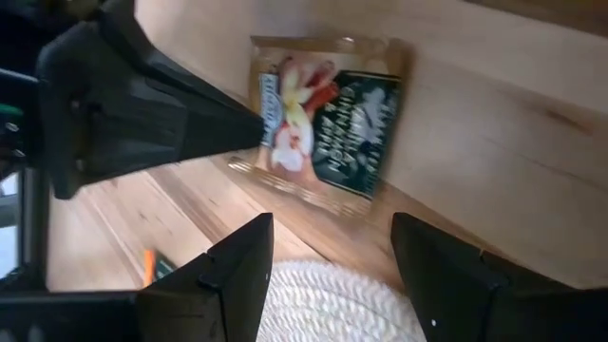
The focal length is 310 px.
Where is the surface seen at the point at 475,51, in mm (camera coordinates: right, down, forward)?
(47, -34, 87)

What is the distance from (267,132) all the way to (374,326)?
3.51 inches

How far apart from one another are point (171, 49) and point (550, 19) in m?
0.182

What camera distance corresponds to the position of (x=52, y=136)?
0.111m

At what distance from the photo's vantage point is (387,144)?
0.106 meters

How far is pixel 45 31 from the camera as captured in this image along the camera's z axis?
112 millimetres

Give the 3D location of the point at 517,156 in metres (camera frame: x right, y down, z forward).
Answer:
(0.057, -0.004, 0.083)

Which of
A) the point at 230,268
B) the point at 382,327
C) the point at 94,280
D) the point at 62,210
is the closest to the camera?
the point at 230,268

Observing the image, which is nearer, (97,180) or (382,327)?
(382,327)

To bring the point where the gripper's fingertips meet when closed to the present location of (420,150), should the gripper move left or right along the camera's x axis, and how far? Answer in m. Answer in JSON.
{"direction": "right", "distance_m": 0.025}

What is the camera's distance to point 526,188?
83mm

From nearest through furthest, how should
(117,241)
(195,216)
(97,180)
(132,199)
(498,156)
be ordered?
(498,156) < (97,180) < (195,216) < (132,199) < (117,241)

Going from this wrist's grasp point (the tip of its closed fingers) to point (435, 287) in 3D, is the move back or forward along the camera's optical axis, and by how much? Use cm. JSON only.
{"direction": "back", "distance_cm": 3.2}

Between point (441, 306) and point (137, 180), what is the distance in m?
0.221

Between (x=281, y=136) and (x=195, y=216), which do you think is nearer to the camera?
(x=281, y=136)

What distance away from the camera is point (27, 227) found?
0.404 meters

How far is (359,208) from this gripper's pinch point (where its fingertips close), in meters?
0.011

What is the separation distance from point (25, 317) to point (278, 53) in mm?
119

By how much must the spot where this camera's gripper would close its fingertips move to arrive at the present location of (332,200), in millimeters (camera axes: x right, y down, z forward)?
(-1, -7, 12)

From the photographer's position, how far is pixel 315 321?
12.4cm

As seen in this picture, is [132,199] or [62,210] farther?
[62,210]

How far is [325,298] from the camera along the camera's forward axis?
0.121 meters

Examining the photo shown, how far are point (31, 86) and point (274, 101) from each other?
8.5cm

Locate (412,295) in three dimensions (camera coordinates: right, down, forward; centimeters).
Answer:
(3.0, 3.7, 9.0)

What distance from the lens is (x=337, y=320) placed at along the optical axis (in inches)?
4.65

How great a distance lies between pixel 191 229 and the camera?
0.611 feet

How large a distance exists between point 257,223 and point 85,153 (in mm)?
81
